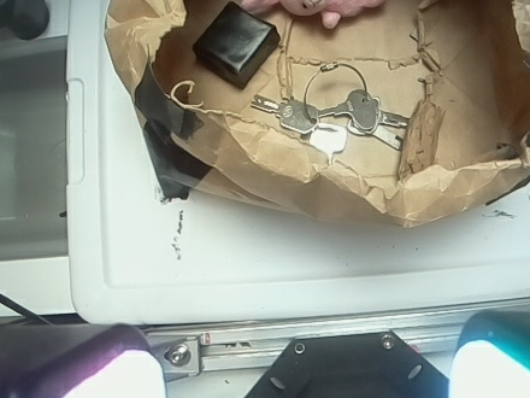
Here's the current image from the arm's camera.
Q1. the depth at the black box?
[A] 7in
[B] 11in
[C] 2in
[D] 4in
A1. [B] 11in

Q2. the depth at the white lid?
[A] 50in
[B] 11in
[C] 104in
[D] 24in
A2. [B] 11in

Q3. Estimate the black box's real width, not how big it looks in the image. A rough figure will do.
A3. 2in

Q4. How far would I have to move to get from the white lid @ (327, 257) to the black box @ (236, 41) in a straight line?
[A] 14in
[B] 31in
[C] 6in
A4. [C] 6in

